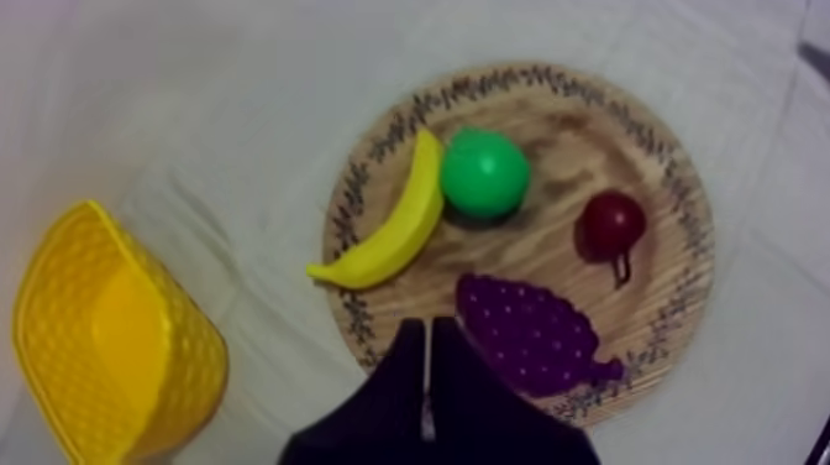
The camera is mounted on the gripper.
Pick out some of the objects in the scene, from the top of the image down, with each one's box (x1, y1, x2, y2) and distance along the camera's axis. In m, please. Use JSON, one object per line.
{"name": "round wooden plate", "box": [324, 62, 714, 427], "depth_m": 0.393}
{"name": "green toy fruit", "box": [440, 127, 530, 220], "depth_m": 0.342}
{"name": "yellow toy banana", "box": [306, 129, 443, 289], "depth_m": 0.369}
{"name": "red toy cherry", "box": [577, 190, 647, 288], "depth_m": 0.325}
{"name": "yellow plastic basket", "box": [14, 202, 227, 464], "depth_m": 0.436}
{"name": "purple toy grapes", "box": [456, 275, 624, 397], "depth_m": 0.309}

